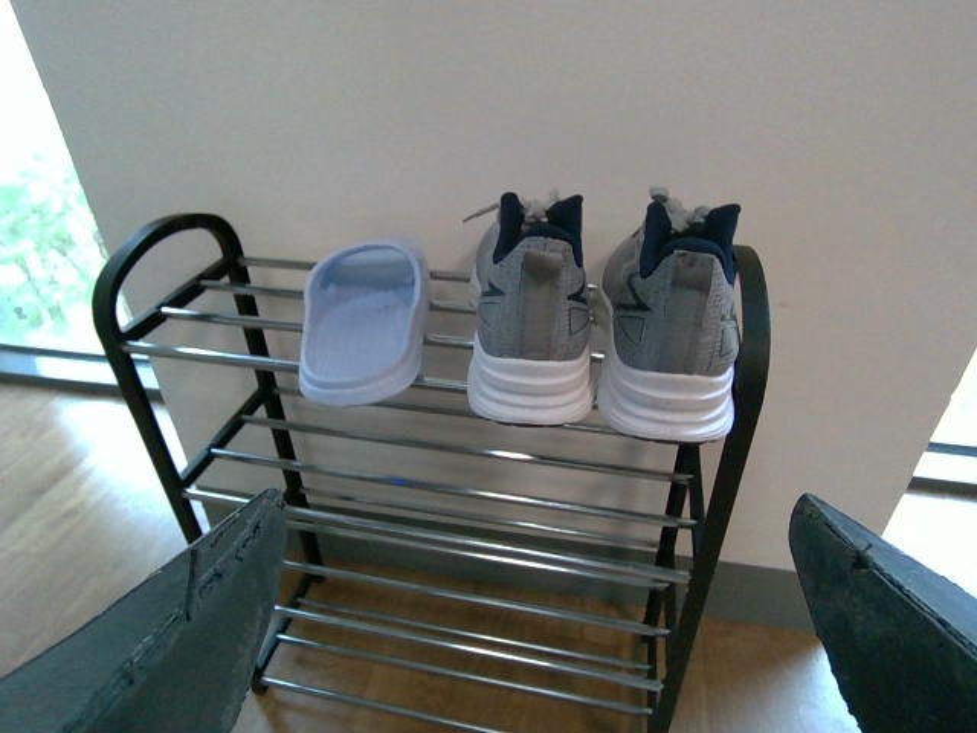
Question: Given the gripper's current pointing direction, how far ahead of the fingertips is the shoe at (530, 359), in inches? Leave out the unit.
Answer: 9.9

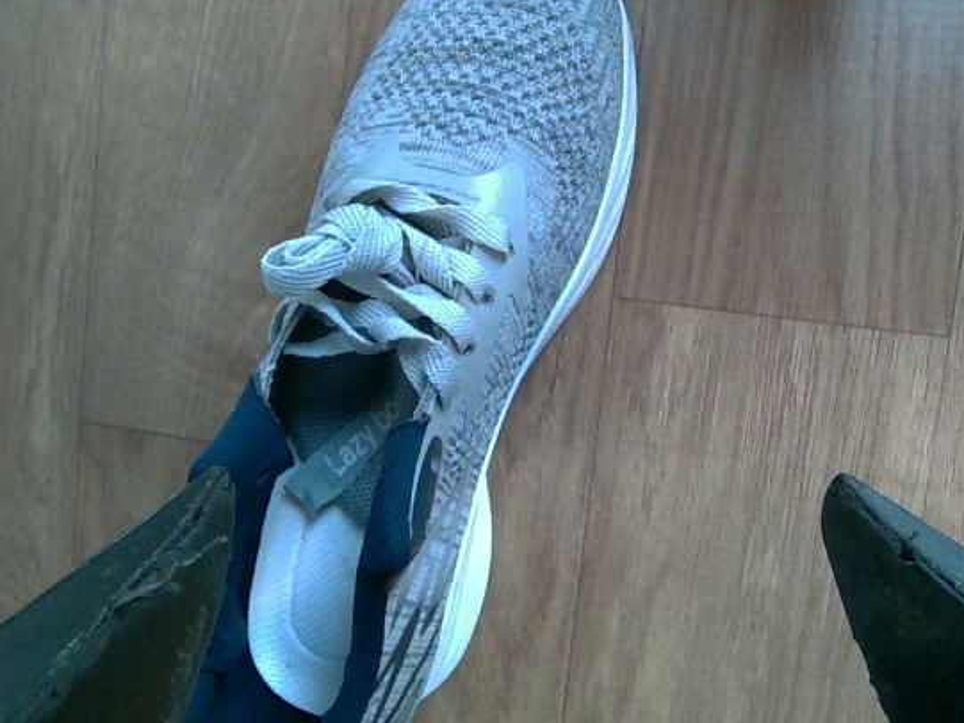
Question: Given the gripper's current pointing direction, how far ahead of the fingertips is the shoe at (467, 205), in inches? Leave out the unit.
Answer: 3.7

